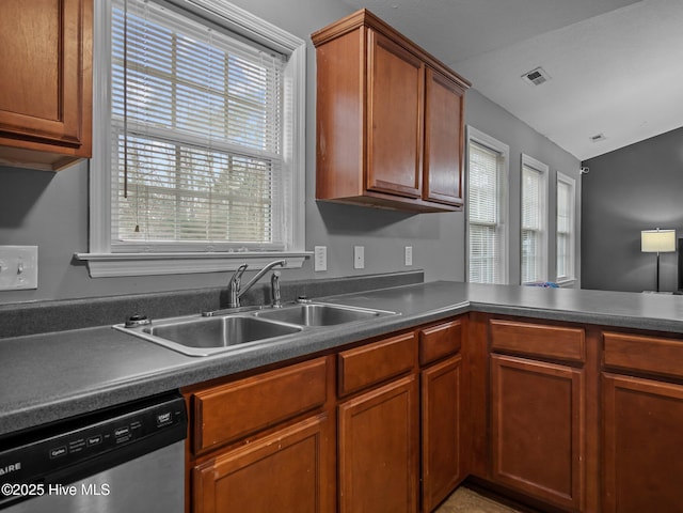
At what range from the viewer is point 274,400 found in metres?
1.12

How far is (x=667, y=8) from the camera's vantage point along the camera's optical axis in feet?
9.43

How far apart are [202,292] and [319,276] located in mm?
699

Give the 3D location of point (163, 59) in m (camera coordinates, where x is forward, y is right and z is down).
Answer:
(1.66, -0.69, -0.77)

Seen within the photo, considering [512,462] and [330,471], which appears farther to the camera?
[512,462]

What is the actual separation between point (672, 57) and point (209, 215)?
4.21 meters

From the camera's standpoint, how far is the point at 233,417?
1.03m

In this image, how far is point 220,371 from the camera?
996mm

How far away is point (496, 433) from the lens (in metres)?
1.92

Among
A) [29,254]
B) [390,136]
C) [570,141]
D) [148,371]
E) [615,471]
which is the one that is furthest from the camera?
[570,141]

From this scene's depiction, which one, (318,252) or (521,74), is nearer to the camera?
(318,252)

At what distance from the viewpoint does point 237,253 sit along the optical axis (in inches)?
71.1

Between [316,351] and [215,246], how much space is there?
0.80 metres

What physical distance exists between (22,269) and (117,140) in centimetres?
55

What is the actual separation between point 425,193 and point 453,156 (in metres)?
0.40

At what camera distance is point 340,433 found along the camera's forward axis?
51.9 inches

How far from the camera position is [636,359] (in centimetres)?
158

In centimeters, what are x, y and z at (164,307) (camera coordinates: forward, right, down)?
(154, -64, 18)

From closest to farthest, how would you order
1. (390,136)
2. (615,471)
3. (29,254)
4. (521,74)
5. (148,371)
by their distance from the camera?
(148,371) → (29,254) → (615,471) → (390,136) → (521,74)

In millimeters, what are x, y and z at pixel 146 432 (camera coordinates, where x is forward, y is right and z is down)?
(847, -389, 350)

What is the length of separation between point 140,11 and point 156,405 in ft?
4.76

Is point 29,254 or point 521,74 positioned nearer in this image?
point 29,254

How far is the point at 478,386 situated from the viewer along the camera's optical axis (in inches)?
77.2
